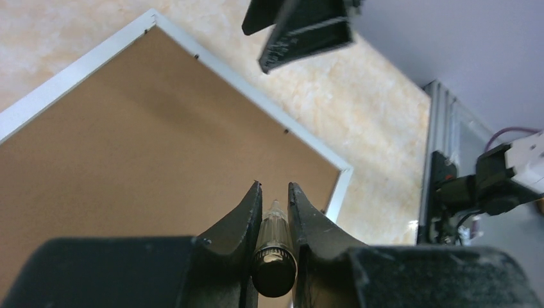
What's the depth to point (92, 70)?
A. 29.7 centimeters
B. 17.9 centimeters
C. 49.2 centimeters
A.
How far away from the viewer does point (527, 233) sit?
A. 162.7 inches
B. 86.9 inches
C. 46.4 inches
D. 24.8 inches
D.
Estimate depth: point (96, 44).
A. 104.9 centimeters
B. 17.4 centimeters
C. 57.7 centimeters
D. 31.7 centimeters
D.
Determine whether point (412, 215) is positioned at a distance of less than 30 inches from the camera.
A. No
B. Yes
B.
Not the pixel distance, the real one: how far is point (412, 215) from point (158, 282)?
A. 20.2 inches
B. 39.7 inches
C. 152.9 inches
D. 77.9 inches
A.
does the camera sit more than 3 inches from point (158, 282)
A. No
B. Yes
A.
